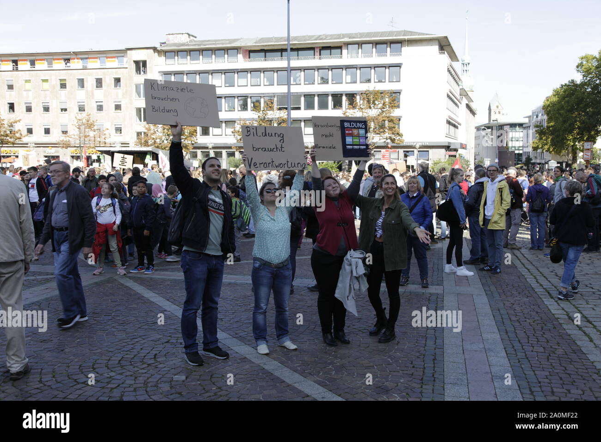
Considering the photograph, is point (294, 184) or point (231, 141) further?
point (231, 141)

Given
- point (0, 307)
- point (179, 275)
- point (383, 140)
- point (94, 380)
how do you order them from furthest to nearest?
1. point (383, 140)
2. point (179, 275)
3. point (0, 307)
4. point (94, 380)

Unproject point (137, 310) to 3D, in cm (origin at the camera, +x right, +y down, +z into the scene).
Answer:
(-228, 126, 733)

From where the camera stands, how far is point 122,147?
65674 mm

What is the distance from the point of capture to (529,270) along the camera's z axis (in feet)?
35.0

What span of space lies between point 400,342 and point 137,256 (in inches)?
334

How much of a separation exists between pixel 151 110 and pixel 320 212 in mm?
2074

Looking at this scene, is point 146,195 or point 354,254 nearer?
point 354,254

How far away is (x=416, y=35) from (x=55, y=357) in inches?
2443

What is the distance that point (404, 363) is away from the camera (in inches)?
209

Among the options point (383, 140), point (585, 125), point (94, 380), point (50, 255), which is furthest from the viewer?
point (383, 140)

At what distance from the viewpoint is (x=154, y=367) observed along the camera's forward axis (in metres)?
5.18

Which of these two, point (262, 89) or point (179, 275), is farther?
point (262, 89)

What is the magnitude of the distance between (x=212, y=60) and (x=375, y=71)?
20.8 meters

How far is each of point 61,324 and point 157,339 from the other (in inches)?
56.3

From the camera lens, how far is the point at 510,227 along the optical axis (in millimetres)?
13995

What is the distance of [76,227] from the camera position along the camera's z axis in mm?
6632

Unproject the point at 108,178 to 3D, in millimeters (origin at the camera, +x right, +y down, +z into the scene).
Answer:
(-4433, -970, 12060)

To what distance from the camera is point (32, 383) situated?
480 cm

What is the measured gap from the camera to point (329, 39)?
63.6m

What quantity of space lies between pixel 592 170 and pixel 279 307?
40.0 ft

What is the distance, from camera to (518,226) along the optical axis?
1379 cm

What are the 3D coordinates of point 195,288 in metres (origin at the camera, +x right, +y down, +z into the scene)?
(-1.03, 0.66, 5.18)
